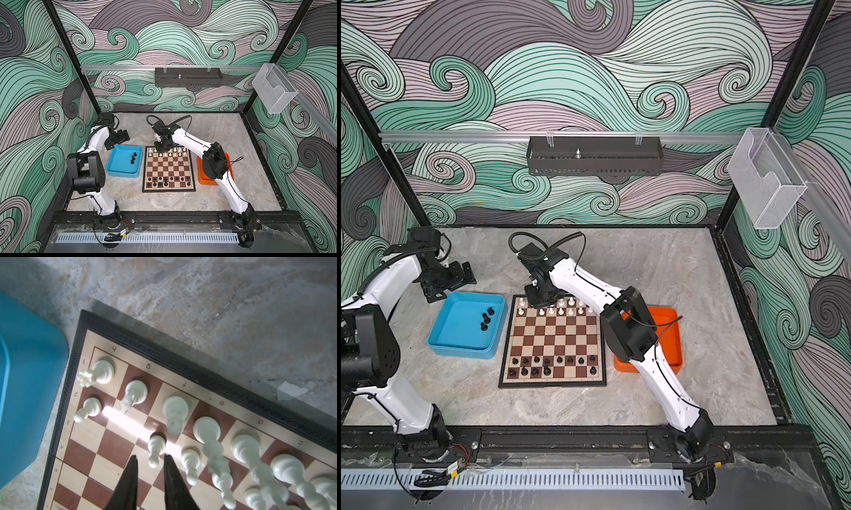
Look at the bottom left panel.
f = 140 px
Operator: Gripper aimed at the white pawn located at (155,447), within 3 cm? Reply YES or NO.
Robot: YES.
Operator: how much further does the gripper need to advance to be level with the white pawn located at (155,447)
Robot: 0.9 in.
